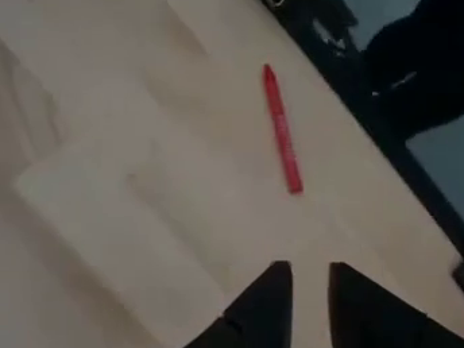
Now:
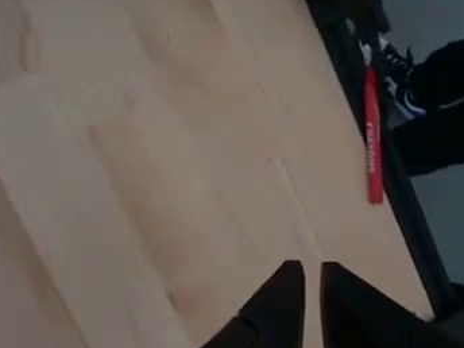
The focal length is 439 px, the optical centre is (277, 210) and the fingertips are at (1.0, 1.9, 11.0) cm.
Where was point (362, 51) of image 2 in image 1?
[337, 46]
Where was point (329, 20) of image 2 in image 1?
[300, 28]
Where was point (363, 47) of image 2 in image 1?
[338, 43]
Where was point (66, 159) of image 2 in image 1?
[116, 207]
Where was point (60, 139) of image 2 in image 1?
[105, 191]
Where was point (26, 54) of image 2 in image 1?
[57, 128]
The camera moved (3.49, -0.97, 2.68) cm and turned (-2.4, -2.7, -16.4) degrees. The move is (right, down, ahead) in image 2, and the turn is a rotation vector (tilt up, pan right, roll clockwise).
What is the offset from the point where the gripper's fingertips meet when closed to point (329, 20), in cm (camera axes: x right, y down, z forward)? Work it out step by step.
Same point in image 1: (300, 28)
Lens distortion: small
Corrected for the turn = (300, 28) rotated by (2.4, 2.7, 16.4) degrees = (376, 22)
Disparity in x = 376 - 329 = 47 px
Pixels from centre = 376 - 277 = 99 px
Depth = (focal length * move right - pixels from centre * move ahead) / disparity = (439 * 3.49 - 99 * 2.68) / 47 = (1532.11 - 265.32) / 47 = 1266.79 / 47 = 27.0 cm
Right of the camera = (x - centre x) * depth / focal length = (329 - 277) * 27.0 / 439 = 3.2 cm
Down from the camera = (y - centre y) * depth / focal length = (20 - 210) * 27.0 / 439 = -11.7 cm
Offset = (right, down, depth) - fingertips = (3.2, -11.7, 27.0) - (1.0, 1.9, 11.0) = (2.2, -13.6, 16.0) cm
Would the fingertips close on that exact spot? no
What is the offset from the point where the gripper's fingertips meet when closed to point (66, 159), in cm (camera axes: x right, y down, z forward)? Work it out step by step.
Same point in image 1: (116, 207)
Lens distortion: small
Corrected for the turn = (116, 207) rotated by (2.4, 2.7, 16.4) degrees = (148, 147)
Disparity in x = 148 - 66 = 82 px
Pixels from centre = 148 - 277 = -129 px
Depth = (focal length * move right - pixels from centre * move ahead) / disparity = (439 * 3.49 - (-129) * 2.68) / 82 = (1532.11 - (-345.72)) / 82 = 1877.83 / 82 = 22.9 cm
Right of the camera = (x - centre x) * depth / focal length = (66 - 277) * 22.9 / 439 = -11.0 cm
Down from the camera = (y - centre y) * depth / focal length = (159 - 210) * 22.9 / 439 = -2.7 cm
Offset = (right, down, depth) - fingertips = (-11.0, -2.7, 22.9) - (1.0, 1.9, 11.0) = (-12.0, -4.6, 11.9) cm
Would the fingertips close on that exact spot? no
